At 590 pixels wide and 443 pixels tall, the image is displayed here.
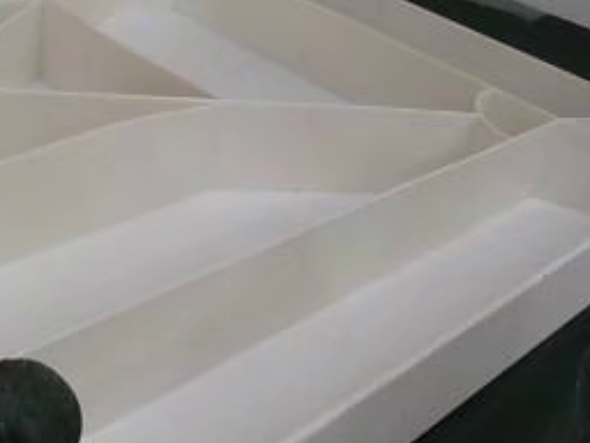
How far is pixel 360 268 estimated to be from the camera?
0.890 feet

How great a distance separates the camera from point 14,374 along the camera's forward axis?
0.09m

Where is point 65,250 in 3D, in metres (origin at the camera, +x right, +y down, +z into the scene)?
(-0.062, 0.008, 0.253)

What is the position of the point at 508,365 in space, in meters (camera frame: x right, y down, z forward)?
(0.058, 0.040, 0.257)

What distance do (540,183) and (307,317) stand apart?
0.431 feet

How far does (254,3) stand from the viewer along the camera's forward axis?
0.45 meters

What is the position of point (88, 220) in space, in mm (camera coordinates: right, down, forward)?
(-58, 0, 262)

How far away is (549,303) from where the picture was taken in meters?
0.26

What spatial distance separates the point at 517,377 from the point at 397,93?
17.8 cm

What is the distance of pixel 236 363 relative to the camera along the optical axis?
0.781 feet

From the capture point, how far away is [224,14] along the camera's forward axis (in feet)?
1.52

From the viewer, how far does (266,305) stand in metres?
0.24

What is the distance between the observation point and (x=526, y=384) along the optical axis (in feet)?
0.87

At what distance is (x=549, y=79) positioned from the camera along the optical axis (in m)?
0.39
